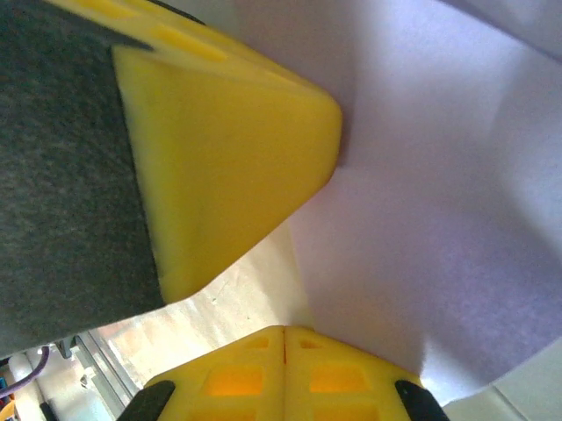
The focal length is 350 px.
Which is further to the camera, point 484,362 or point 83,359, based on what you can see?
point 83,359

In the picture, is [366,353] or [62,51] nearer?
[62,51]

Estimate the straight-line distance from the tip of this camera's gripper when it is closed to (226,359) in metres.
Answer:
0.025

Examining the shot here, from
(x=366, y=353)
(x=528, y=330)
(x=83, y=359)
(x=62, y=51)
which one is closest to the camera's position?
(x=62, y=51)

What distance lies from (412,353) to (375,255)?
0.021m

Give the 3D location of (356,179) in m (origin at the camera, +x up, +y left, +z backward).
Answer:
(0.007, -0.015, -0.067)

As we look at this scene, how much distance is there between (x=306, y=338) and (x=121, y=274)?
0.166 ft

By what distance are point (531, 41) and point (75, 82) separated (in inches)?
2.13

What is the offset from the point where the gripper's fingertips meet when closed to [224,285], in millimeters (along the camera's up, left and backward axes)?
(13, 19, -16)

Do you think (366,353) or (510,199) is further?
(366,353)

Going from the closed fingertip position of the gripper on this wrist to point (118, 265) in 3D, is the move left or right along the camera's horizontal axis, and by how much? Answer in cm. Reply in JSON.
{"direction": "left", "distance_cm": 2.2}

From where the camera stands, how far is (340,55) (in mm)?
62

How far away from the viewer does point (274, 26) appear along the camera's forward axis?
0.070 m

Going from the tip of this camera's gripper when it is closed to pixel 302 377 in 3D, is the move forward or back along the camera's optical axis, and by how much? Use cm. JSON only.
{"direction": "back", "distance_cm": 2.8}

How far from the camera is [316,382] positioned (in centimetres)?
7.0

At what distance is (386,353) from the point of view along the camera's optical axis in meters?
0.074

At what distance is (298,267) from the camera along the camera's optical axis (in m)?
0.085

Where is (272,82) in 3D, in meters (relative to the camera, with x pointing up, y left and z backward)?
(0.019, 0.001, -0.051)

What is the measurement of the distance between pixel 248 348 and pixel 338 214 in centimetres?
3.6

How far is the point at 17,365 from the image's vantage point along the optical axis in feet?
1.877

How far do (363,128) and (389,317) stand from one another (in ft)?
0.126

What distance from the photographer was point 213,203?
46 millimetres

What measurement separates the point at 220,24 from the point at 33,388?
73.7cm

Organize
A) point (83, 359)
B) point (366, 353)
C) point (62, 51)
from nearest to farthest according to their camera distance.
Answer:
point (62, 51) < point (366, 353) < point (83, 359)

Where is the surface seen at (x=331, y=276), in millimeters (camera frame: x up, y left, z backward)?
(-14, -11, -78)

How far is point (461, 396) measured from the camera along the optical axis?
0.213 feet

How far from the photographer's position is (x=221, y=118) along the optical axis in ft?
0.136
